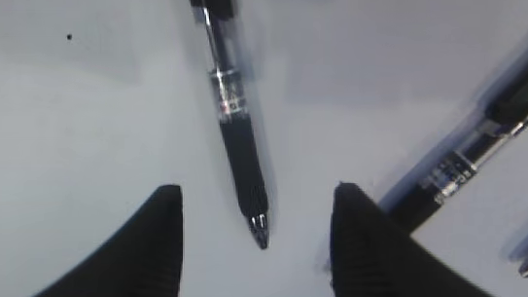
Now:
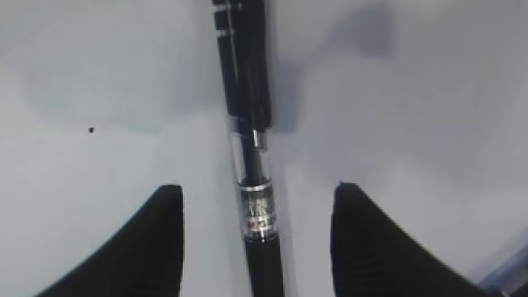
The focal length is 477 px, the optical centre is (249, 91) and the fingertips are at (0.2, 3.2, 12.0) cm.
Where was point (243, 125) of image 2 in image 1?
[207, 14]
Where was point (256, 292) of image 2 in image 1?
[234, 169]
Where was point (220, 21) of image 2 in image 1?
out of view
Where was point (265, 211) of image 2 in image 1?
[235, 94]
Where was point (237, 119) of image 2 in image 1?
[201, 9]
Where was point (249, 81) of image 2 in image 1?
out of view
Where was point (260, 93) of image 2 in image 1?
out of view
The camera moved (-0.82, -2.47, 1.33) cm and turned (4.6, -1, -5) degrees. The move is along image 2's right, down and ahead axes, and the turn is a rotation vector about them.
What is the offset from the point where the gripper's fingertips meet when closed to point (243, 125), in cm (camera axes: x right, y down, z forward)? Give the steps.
In image 1: (207, 14)
Lens distortion: small
With the camera's turn undone = (207, 14) rotated by (-4.6, 1, 5) degrees = (221, 50)
Parallax in y = 50 − 125 = -75 px
Pixels from centre = 50 − 91 = -41 px
Depth = (focal length × move down − pixels from centre × move ahead) / parallax = (477 × (-2.47) − (-41) × 1.33) / (-75) = (-1178.19 − (-54.53)) / (-75) = -1123.66 / (-75) = 15.0 cm
Right of the camera = (x − centre x) × depth / focal length = (243 − 249) × 15.0 / 477 = -0.2 cm
Down from the camera = (y − centre y) × depth / focal length = (125 − 91) × 15.0 / 477 = 1.1 cm
From the fingertips = (right, down, depth) − fingertips = (-0.2, 1.1, 15.0) − (0.2, 3.2, 12.0) = (-0.4, -2.1, 3.0) cm
Between the fingers? no
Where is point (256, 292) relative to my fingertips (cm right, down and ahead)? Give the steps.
In image 1: (234, 169)
Lens distortion: small
With the camera's turn undone = (234, 169) rotated by (-4.6, 1, 5) degrees = (234, 208)
Parallax in y = 208 − 292 = -84 px
Pixels from centre = 208 − 91 = 117 px
Depth = (focal length × move down − pixels from centre × move ahead) / parallax = (477 × (-2.47) − 117 × 1.33) / (-84) = (-1178.19 − 155.61) / (-84) = -1333.8 / (-84) = 15.9 cm
Right of the camera = (x − centre x) × depth / focal length = (256 − 249) × 15.9 / 477 = 0.2 cm
Down from the camera = (y − centre y) × depth / focal length = (292 − 91) × 15.9 / 477 = 6.7 cm
From the fingertips = (right, down, depth) − fingertips = (0.2, 6.7, 15.9) − (0.2, 3.2, 12.0) = (0.0, 3.5, 3.9) cm
Between the fingers? no
